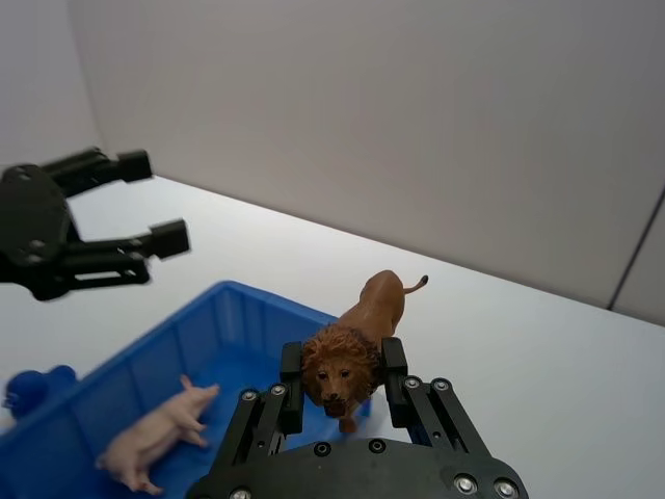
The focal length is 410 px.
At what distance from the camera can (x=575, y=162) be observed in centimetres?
43.8

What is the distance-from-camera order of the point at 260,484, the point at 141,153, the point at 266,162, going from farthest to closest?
1. the point at 266,162
2. the point at 141,153
3. the point at 260,484

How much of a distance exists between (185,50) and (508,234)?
546 millimetres

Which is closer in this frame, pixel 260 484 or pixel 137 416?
pixel 260 484

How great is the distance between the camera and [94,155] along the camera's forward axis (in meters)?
0.245

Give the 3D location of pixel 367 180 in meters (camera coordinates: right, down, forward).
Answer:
(0.052, -0.097, 0.573)

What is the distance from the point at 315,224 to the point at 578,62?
0.387 metres

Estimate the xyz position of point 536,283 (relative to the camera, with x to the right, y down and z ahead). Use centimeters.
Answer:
(26.1, 4.2, 51.5)

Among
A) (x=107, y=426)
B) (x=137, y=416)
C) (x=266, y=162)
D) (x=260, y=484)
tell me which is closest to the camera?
(x=260, y=484)

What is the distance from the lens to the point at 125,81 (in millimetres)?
726

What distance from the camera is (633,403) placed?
364 mm

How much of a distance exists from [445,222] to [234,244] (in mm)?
292

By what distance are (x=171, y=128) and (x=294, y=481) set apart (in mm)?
731

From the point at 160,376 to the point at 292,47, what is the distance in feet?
1.437

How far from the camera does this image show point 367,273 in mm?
530

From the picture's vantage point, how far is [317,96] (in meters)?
0.554

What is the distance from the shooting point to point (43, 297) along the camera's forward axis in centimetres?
19.2

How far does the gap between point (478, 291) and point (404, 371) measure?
0.386m

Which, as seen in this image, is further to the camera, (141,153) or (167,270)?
(167,270)

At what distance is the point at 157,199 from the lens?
2.269ft

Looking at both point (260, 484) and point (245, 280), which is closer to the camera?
point (260, 484)

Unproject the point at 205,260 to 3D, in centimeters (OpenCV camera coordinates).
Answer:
(-16.6, 1.4, 54.3)

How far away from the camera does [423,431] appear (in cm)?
12.4
